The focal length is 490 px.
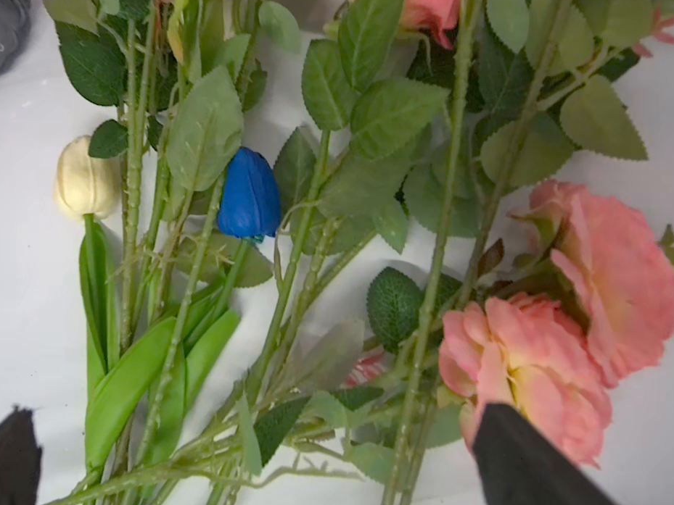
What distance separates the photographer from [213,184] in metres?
0.243

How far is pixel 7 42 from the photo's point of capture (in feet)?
0.876

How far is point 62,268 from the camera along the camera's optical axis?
267mm

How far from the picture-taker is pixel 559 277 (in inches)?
8.63

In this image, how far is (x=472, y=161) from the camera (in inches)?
9.55

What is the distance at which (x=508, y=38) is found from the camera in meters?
0.233

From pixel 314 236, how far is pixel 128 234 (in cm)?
9.7

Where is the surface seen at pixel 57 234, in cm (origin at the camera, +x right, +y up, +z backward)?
(-16.7, 0.9, -27.0)

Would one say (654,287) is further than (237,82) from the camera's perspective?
No

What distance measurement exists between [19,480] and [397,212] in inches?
7.74

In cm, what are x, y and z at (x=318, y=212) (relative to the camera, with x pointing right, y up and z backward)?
(-1.1, 2.0, -25.4)

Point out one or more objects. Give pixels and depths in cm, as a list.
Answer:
- salmon bloom [524,369]: 20.4 cm
- cream tulip [86,177]: 23.9 cm
- blue tulip [249,196]: 23.7 cm

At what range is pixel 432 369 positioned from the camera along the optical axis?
0.237m

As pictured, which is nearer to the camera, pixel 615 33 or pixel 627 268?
pixel 627 268

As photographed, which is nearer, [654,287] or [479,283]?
[654,287]

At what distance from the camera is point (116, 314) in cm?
24.1

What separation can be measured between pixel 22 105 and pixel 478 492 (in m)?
0.326
